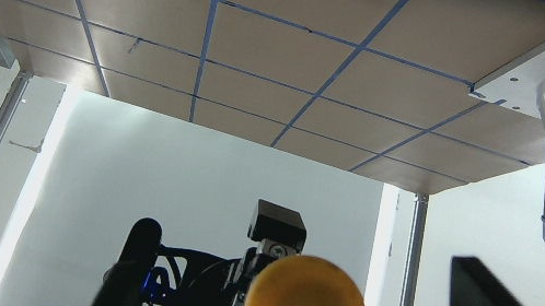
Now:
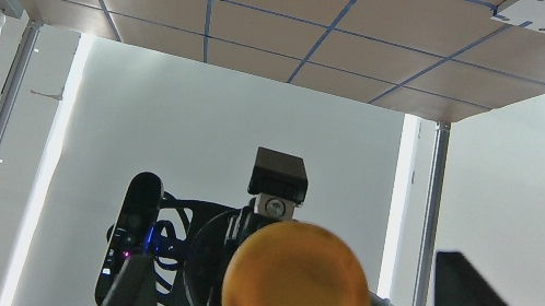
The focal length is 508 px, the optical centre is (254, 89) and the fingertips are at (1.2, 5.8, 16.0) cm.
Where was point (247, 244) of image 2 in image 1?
[266, 271]
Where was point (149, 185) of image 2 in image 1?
[150, 230]
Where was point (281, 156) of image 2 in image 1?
[281, 209]
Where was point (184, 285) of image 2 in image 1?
out of view
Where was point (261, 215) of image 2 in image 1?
[267, 256]
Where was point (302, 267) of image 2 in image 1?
[313, 294]
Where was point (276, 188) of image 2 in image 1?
[278, 235]
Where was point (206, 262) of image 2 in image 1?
out of view
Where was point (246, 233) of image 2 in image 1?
[257, 269]
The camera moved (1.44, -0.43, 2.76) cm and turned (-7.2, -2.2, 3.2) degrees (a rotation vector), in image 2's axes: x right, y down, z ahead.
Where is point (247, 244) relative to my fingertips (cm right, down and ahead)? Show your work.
Same point in image 1: (266, 271)
Lens distortion: small
With the camera's turn undone = (266, 271) rotated by (7.2, 2.2, -3.2) degrees = (293, 201)
Parallax in x = 293 − 247 = 46 px
Pixels from centre = 293 − 254 = 39 px
Depth = (focal length × move right − pixels from centre × move ahead) / parallax = (508 × 1.44 − 39 × 2.76) / 46 = (731.52 − 107.64) / 46 = 623.88 / 46 = 13.6 cm
Right of the camera = (x − centre x) × depth / focal length = (247 − 254) × 13.6 / 508 = -0.2 cm
Down from the camera = (y − centre y) × depth / focal length = (244 − 89) × 13.6 / 508 = 4.1 cm
Offset = (right, down, depth) − fingertips = (-0.2, 4.1, 13.6) − (1.2, 5.8, 16.0) = (-1.4, -1.7, -2.4) cm
If I closed now, would that point be between the fingertips? no
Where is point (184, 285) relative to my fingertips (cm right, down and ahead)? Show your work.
Same point in image 1: out of view, so can't triangulate
Estimated depth ≈ 31.6 cm
Right of the camera = (x − centre x) × depth / focal length = (184 − 254) × 31.6 / 508 = -4.4 cm
Down from the camera = (y − centre y) × depth / focal length = (285 − 89) × 31.6 / 508 = 12.2 cm
Offset = (right, down, depth) − fingertips = (-4.4, 12.2, 31.6) − (1.2, 5.8, 16.0) = (-5.6, 6.4, 15.6) cm
If I closed now, would that point be between the fingertips? no
